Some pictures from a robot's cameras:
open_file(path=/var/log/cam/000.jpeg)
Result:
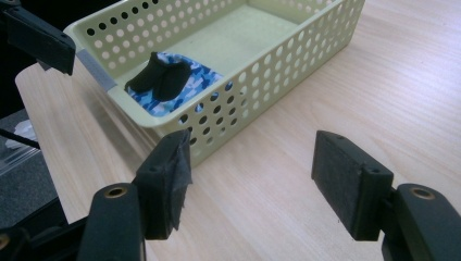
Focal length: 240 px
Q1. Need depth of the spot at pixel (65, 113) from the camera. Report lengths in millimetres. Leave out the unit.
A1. 302

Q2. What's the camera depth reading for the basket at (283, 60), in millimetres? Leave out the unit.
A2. 218

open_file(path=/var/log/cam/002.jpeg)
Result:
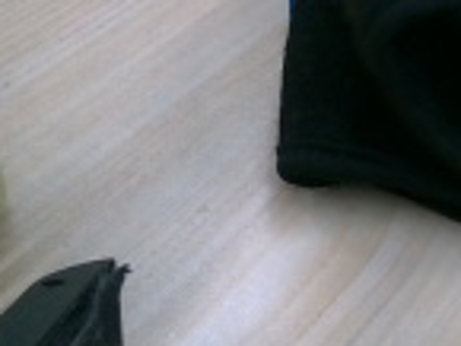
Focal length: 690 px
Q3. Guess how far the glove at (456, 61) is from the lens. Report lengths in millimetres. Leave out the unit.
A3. 134

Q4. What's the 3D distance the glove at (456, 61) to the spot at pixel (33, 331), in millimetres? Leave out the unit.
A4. 96

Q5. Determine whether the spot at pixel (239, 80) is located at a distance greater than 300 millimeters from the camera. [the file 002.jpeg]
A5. no

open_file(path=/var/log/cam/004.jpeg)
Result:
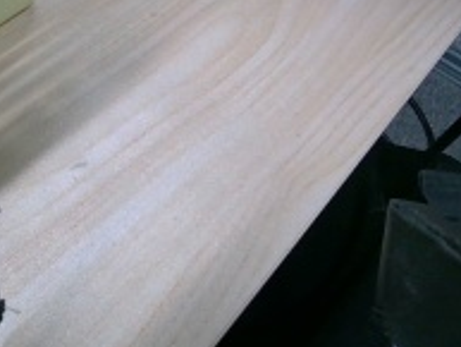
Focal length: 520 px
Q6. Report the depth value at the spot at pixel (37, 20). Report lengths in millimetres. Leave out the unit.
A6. 166

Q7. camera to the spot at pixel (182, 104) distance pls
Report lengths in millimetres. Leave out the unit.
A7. 163

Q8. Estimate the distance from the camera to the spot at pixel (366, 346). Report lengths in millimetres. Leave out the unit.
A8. 226

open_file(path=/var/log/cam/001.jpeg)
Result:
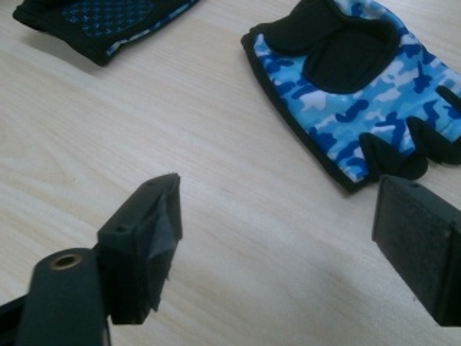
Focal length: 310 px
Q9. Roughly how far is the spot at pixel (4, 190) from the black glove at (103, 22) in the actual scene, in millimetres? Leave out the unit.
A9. 111

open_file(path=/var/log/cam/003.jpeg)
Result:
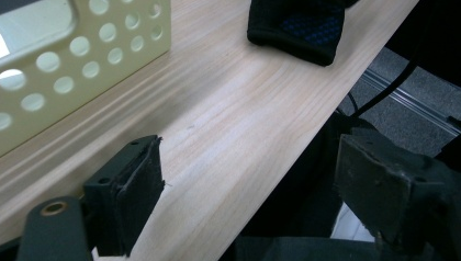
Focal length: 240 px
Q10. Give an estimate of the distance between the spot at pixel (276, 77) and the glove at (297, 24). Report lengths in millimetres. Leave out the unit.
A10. 49

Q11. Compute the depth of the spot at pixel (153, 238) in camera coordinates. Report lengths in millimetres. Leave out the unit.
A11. 109

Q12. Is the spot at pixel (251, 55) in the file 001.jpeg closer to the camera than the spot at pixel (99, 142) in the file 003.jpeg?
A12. no

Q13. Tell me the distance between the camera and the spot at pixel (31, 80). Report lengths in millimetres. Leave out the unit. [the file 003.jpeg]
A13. 102

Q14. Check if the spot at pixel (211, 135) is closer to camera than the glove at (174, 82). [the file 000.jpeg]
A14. yes

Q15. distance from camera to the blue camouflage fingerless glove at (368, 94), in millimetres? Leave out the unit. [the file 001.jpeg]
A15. 152

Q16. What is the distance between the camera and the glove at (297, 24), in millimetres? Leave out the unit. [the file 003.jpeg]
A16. 185

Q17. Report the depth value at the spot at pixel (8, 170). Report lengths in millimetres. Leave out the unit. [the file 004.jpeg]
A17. 134

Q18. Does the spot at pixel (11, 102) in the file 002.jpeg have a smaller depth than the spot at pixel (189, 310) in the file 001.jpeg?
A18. no

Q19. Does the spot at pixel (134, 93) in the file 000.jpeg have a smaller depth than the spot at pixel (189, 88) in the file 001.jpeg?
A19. no

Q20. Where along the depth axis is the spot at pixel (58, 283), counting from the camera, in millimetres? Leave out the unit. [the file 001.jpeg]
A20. 59

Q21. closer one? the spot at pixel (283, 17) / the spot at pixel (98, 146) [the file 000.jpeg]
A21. spot at pixel (98, 146)

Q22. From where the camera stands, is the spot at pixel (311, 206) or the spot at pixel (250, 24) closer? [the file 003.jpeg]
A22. spot at pixel (250, 24)

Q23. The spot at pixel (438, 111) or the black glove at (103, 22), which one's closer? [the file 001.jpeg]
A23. spot at pixel (438, 111)

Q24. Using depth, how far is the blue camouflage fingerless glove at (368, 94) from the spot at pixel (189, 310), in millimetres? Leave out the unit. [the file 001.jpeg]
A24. 129

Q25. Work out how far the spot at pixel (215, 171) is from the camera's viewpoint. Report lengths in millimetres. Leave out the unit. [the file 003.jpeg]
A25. 130

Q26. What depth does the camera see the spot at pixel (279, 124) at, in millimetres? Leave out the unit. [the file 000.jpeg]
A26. 245

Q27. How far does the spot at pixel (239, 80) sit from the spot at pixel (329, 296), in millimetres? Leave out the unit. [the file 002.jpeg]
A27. 64

